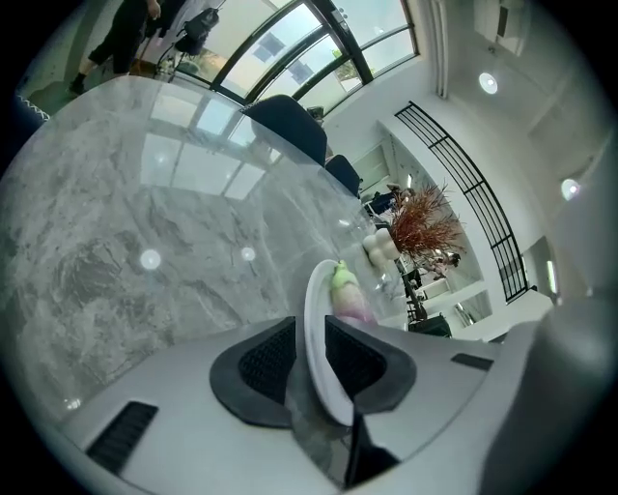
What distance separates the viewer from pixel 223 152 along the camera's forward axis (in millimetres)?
147

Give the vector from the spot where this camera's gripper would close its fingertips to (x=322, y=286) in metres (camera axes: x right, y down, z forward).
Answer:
(0.003, -0.010, 0.043)

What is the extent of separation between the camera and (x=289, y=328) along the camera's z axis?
0.096m

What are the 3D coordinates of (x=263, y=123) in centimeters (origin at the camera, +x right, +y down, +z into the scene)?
(-13.8, -35.3, 33.4)

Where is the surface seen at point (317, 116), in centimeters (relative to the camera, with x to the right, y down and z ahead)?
(12.6, -281.9, 255.3)

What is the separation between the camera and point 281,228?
0.166 m

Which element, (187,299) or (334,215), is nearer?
(187,299)

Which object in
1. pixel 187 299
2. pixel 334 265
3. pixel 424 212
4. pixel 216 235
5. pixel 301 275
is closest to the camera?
pixel 187 299

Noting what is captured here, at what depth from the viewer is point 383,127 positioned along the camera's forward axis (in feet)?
11.078

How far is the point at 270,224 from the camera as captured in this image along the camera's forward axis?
6.10 inches

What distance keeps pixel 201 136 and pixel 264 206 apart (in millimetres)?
123

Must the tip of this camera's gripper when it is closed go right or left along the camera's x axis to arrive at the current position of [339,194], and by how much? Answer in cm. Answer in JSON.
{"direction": "right", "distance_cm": 9.4}

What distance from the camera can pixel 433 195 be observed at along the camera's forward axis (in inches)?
11.57

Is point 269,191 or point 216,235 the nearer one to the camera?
point 216,235

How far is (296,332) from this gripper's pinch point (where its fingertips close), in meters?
0.031

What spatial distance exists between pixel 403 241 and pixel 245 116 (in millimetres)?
482

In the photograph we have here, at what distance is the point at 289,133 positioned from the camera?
39.7cm

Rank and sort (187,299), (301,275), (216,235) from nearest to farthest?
(187,299) → (216,235) → (301,275)

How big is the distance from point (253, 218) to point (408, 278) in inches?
121.20

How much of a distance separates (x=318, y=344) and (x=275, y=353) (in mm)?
48

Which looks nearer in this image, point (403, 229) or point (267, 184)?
point (267, 184)

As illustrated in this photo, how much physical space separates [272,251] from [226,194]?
0.072m

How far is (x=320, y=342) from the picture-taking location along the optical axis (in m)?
0.118

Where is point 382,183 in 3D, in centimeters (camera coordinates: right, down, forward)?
(276.7, -244.3, 507.5)

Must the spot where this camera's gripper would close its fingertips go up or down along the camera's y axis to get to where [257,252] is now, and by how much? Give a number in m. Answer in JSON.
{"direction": "up", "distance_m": 0.048}

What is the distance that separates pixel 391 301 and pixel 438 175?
422.0 centimetres

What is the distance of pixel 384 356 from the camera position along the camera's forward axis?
4.9cm
